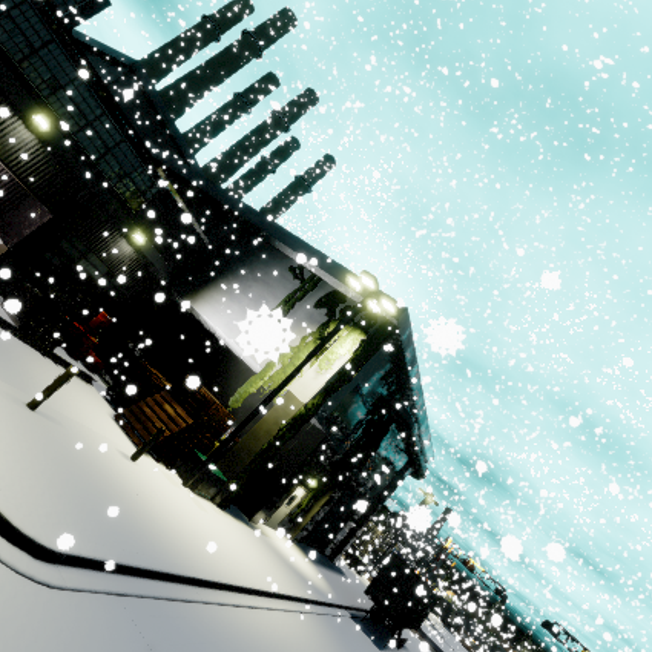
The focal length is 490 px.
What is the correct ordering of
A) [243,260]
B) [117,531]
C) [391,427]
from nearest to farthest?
[117,531], [243,260], [391,427]

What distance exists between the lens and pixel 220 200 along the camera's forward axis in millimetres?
26499

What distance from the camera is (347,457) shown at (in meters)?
27.3

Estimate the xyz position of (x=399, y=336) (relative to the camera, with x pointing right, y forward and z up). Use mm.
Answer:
(3262, 21365, -435)

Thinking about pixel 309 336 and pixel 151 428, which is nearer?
pixel 151 428

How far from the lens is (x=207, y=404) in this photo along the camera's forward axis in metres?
19.6

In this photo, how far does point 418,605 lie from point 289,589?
38.9ft

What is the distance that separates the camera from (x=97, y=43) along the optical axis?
39740 mm

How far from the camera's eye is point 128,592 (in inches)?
333

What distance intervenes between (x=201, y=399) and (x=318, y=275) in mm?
8046

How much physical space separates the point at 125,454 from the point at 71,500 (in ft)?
18.3

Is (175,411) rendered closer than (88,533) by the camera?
No

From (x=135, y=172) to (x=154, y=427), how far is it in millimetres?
10129

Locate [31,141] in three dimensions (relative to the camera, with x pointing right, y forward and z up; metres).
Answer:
(-9.85, 16.85, 6.22)

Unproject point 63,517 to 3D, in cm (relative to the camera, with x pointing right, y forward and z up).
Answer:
(-420, 829, -307)

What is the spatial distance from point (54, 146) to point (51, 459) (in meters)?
12.3

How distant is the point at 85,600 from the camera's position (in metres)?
7.40

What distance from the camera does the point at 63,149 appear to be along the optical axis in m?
17.7

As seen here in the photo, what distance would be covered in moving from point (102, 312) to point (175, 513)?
11.2 metres

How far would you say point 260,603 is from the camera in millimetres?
13887

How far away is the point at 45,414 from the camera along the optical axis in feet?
38.5

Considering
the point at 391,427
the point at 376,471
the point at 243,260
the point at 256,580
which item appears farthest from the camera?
the point at 376,471

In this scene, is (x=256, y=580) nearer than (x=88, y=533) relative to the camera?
No
